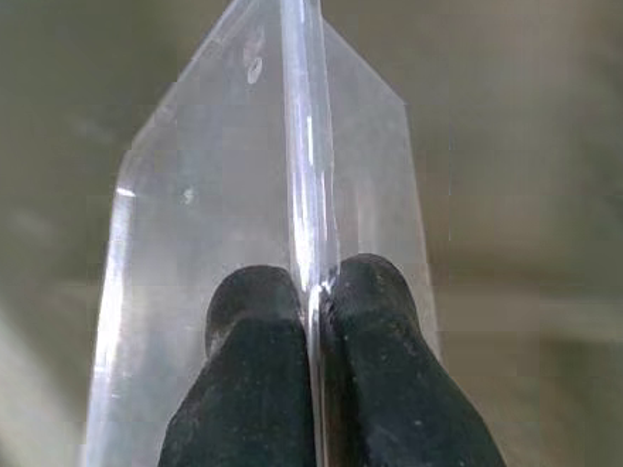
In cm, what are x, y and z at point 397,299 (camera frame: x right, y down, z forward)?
(1.2, 0.9, 8.2)

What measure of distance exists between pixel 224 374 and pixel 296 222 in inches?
1.49

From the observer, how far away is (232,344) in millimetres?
69

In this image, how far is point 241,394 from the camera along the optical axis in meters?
0.06

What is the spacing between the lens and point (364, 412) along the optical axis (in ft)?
0.20

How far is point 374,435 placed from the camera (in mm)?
59

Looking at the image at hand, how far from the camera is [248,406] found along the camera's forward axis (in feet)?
0.20

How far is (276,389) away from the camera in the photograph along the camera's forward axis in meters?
0.06

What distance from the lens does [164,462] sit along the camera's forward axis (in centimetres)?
5.8

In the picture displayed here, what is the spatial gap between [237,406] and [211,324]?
0.02 m

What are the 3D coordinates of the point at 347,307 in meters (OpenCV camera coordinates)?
(0.005, 0.010, 0.077)

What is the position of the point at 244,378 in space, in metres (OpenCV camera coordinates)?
(-0.007, 0.016, 0.063)

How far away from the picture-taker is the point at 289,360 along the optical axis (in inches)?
2.60

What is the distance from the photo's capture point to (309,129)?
0.10m
